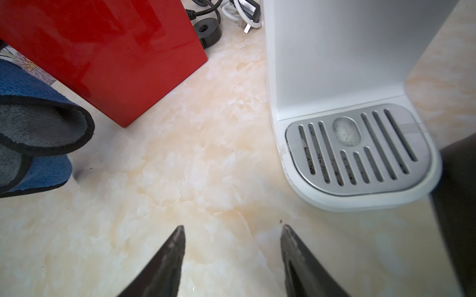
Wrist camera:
Distance between end-effector fingertips and the cloth seen at <38, 128>? [m] Tell me briefly.
Looks like 0.202 meters.
